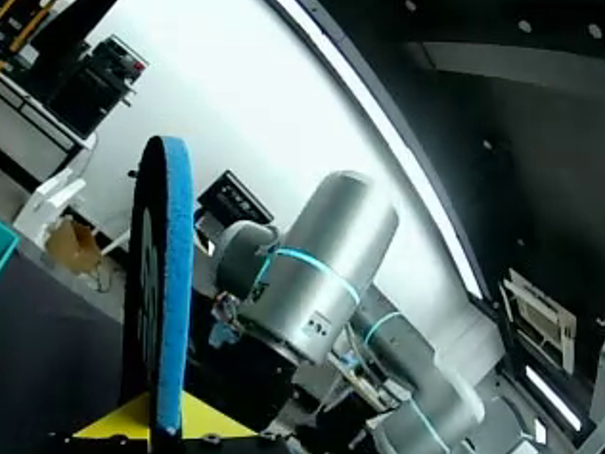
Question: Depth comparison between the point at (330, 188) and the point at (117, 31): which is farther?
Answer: The point at (117, 31), by depth.

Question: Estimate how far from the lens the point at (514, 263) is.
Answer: I'd estimate 14.4 ft.

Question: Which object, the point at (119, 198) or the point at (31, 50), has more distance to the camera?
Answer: It would be the point at (119, 198).

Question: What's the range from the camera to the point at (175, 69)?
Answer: The camera is 9.1 ft from the point at (175, 69).

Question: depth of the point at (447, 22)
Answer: Estimated at 8.4 ft.

